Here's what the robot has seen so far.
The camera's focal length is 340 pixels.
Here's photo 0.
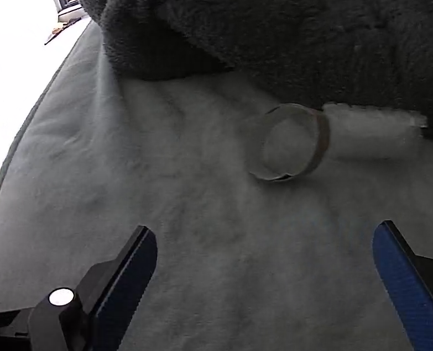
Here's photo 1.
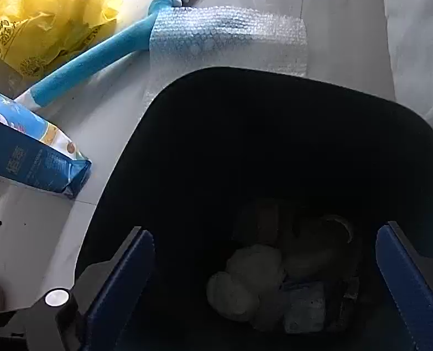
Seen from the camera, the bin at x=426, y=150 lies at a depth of 188 mm.
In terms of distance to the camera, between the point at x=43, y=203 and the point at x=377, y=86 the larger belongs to the point at x=43, y=203.
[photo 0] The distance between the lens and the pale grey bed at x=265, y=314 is 152 mm.
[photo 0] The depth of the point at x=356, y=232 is 173 mm.
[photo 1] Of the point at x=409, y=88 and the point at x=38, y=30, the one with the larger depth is the point at x=38, y=30.
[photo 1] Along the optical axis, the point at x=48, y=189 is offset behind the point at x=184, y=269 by 160 mm.
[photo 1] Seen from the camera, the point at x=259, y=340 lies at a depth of 372 mm.
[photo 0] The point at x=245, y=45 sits 232 mm from the camera.
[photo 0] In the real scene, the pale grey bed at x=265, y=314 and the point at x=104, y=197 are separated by 129 mm, point to point.
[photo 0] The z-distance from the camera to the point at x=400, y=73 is 194 mm.
